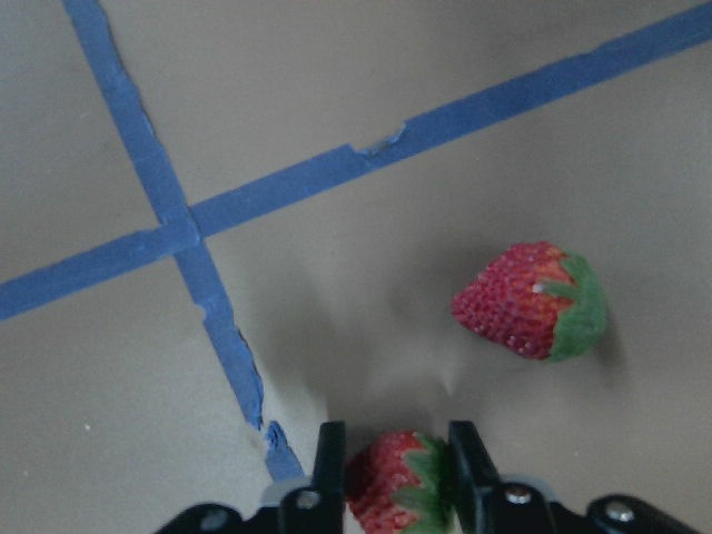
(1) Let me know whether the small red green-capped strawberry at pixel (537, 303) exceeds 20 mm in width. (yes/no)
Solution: yes
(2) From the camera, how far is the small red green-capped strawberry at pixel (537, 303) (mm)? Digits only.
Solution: 127
